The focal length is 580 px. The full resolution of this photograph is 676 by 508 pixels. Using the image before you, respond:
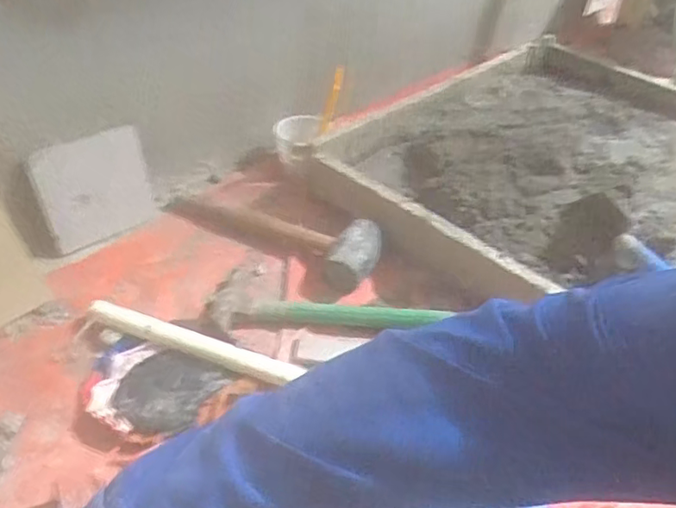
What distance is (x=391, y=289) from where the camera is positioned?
2.547 feet

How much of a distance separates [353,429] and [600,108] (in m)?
0.975

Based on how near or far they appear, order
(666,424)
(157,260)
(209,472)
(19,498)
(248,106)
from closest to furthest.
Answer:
(666,424)
(209,472)
(19,498)
(157,260)
(248,106)

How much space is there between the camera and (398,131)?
961 mm

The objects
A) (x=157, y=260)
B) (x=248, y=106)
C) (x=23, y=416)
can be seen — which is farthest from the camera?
(x=248, y=106)

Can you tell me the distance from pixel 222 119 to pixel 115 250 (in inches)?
11.73

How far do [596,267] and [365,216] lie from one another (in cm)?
32.3

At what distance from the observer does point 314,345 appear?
0.701 metres

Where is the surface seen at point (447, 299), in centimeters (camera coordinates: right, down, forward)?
(14.4, 6.0, 76.5)

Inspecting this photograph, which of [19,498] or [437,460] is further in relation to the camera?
[19,498]

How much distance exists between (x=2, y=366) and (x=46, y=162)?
25.2 cm

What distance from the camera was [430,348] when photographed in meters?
0.311

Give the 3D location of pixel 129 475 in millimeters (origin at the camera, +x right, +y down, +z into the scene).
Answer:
(-107, 114, 297)

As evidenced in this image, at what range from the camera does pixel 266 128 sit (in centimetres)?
96.1

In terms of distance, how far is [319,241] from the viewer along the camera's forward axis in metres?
0.794

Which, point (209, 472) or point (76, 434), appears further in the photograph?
point (76, 434)

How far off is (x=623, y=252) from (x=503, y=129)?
35.4 centimetres

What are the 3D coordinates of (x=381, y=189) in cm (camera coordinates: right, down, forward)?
(6.1, -9.0, 80.7)

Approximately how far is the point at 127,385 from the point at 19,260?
0.217 m

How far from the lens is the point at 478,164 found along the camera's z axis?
0.894 m

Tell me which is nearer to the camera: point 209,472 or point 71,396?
point 209,472

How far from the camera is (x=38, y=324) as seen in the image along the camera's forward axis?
70.2cm

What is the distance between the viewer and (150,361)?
662 millimetres
